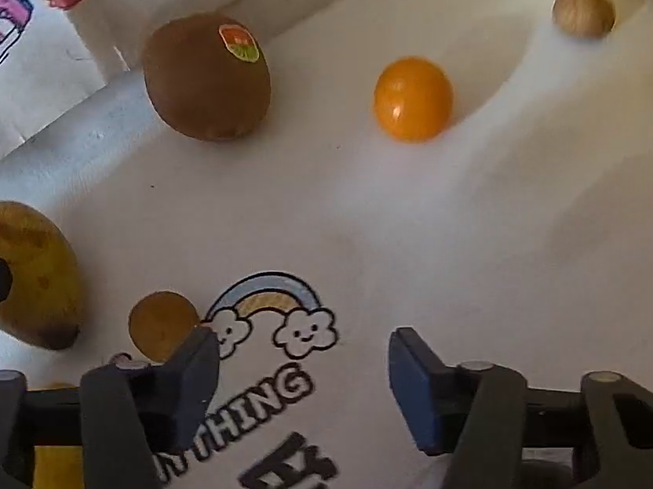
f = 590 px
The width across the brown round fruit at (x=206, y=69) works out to 2.2 inches.
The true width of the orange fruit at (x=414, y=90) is 1.3 inches.
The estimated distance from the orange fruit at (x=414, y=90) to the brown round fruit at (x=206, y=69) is 3.5 inches.
